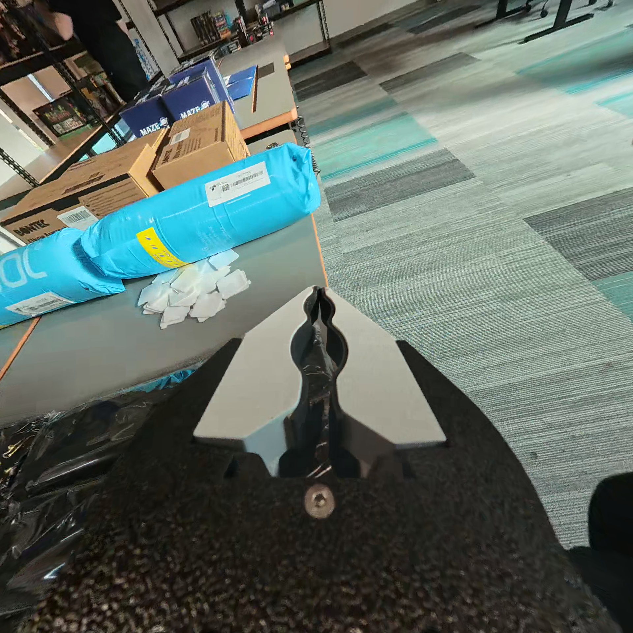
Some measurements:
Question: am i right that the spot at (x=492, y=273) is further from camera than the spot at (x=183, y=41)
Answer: nope

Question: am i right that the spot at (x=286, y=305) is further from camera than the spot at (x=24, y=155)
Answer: nope

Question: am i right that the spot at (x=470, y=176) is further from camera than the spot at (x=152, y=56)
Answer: nope

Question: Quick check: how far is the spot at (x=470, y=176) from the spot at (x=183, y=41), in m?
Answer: They're about 5.79 metres apart.

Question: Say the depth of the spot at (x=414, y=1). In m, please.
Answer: It's 4.52 metres away.

